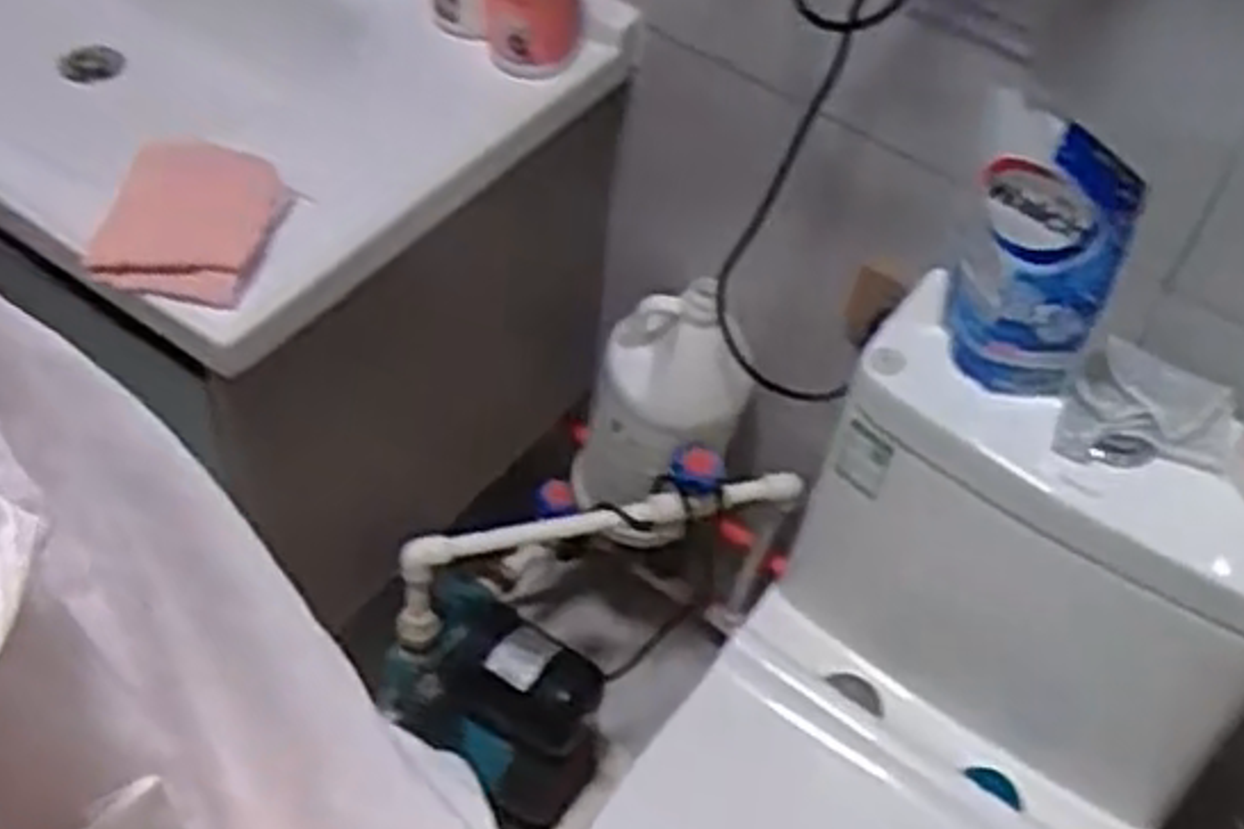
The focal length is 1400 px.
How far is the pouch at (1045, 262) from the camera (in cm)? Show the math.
Edges: (1072, 120), (1006, 395)
Real span ≈ 20.4 cm
Span in the image = sqrt((1072 - 1006)^2 + (395 - 120)^2) = 283 px
Distance from the camera = focal length * real span / span in the image = 1400 * 20.4 / 283 = 100.9 cm
